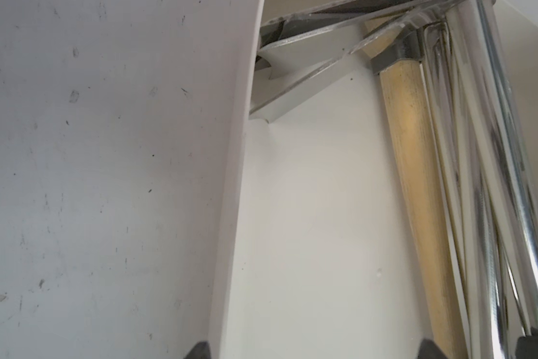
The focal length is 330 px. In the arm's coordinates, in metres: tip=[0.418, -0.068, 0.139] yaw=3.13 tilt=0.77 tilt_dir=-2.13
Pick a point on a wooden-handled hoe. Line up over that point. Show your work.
Wooden-handled hoe: pixel (416, 173)
Where the gripper would land: (197, 270)
Offset right in the picture ≈ 0.161 m
Offset up in the picture ≈ 0.061 m
Picture right, in the arm's axes = (cos(yaw), sin(yaw)) = (cos(3.13), sin(3.13)) = (-1.000, 0.012)
Picture up, in the arm's axes = (-sin(yaw), cos(yaw)) = (-0.012, -1.000)
Move = offset right × picture right + offset up × picture up = 0.161 × (-1.000, 0.012) + 0.061 × (-0.012, -1.000) = (-0.162, -0.059) m
Target = tip + move = (0.418, -0.068) + (-0.162, -0.059) = (0.256, -0.127) m
Distance to move = √((-0.162)² + (-0.059)²) = 0.172 m
Lined up before moving (within 0.02 m)? 0.172 ≥ 0.02, so no
